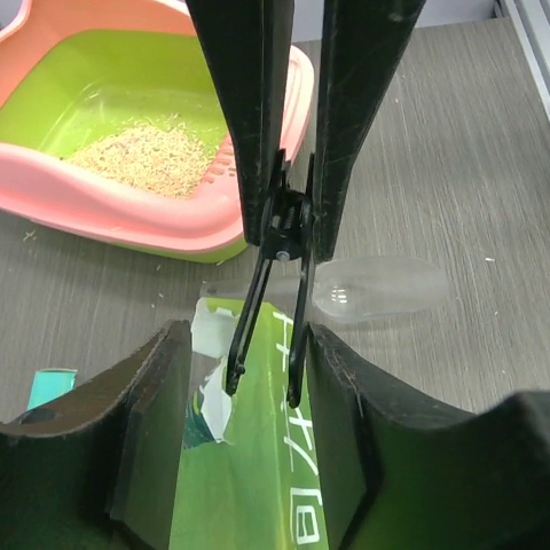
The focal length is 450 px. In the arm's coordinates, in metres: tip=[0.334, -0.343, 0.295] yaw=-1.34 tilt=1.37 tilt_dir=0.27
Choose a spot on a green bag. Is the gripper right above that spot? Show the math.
Green bag: at (248, 476)
Spot straight below the gripper: (247, 332)
Gap right in the picture ≈ -0.018 m
Gap up in the picture ≈ -0.037 m
Picture right, in the arm's axes = (cos(yaw), sin(yaw)) = (cos(-1.34), sin(-1.34)) = (0.229, -0.973)
Picture up, in the arm's axes = (-sin(yaw), cos(yaw)) = (0.973, 0.229)
Move = gap right × picture right + gap up × picture up = -0.018 × (0.229, -0.973) + (-0.037) × (0.973, 0.229) = (-0.040, 0.009) m
New position = tip + move = (0.334, -0.343) + (-0.040, 0.009) = (0.294, -0.334) m
Length of the move = √((-0.040)² + 0.009²) = 0.041 m
Lined up (within 0.02 m)? 0.041 ≥ 0.02, so no
